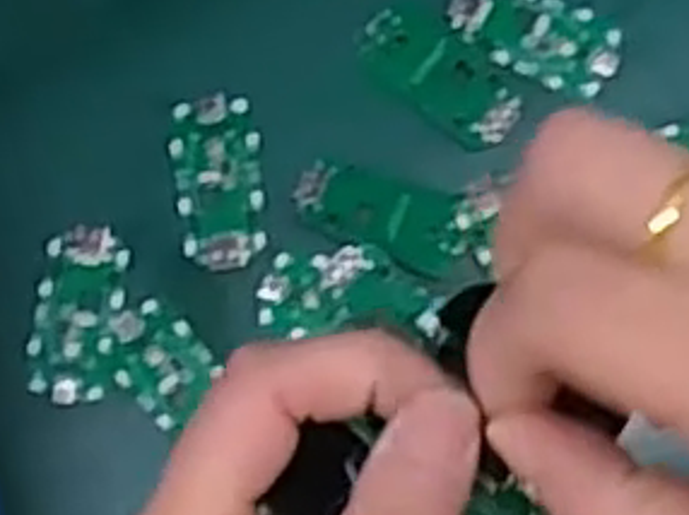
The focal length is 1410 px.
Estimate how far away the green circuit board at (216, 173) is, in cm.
52.2
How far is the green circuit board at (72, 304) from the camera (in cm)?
51.8
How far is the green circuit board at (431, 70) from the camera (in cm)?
52.0
